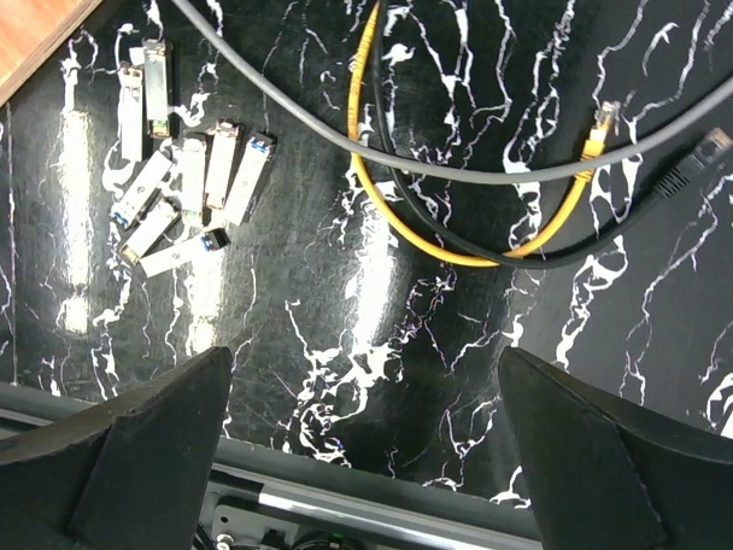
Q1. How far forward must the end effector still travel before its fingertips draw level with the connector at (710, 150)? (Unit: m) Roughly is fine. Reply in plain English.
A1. About 0.15m.

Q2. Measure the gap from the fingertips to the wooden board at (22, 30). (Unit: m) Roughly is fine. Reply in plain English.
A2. Distance is 0.30m.

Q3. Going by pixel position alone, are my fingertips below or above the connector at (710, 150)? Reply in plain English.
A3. The fingertips appear below the connector at (710, 150) in the image.

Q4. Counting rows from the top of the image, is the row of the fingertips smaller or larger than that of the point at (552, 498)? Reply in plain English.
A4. The row number is smaller for the fingertips.

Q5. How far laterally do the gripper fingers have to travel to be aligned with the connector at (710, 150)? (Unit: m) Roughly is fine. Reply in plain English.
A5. 0.20m to the right, roughly.

